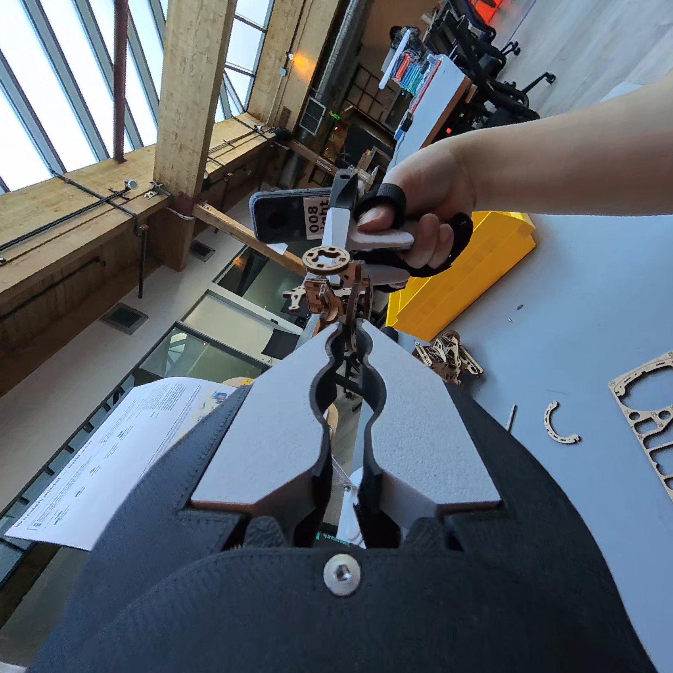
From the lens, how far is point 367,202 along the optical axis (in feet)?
0.726

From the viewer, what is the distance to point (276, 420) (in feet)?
0.273

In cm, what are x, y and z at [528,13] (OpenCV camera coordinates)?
(239.0, -397.9, 402.5)

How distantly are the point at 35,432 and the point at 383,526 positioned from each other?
14.377ft

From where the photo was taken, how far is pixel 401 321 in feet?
2.075

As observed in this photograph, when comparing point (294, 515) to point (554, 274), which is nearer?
point (294, 515)

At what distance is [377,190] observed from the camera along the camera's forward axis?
0.229m

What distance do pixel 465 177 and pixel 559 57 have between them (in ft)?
11.906

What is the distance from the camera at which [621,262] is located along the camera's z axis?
342 millimetres

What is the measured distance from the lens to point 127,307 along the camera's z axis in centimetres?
479.9

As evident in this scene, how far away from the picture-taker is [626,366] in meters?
0.282

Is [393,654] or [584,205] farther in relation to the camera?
[584,205]

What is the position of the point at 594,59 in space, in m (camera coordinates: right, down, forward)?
(1.719, -1.834, 2.122)

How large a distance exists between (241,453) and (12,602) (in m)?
4.594

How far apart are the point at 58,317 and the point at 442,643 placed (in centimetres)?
545.6

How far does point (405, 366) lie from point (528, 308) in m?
0.426

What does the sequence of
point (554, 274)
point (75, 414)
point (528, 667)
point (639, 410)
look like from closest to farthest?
point (528, 667), point (639, 410), point (554, 274), point (75, 414)

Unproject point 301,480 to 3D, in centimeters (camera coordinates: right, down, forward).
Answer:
(-0.7, 3.1, 6.8)

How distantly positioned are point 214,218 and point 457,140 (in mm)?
5274

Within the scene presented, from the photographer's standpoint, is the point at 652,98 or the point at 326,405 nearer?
the point at 326,405

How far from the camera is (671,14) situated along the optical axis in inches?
64.51

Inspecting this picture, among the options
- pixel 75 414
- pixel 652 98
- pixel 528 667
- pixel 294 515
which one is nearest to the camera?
pixel 528 667

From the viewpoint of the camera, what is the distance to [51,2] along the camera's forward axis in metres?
4.025
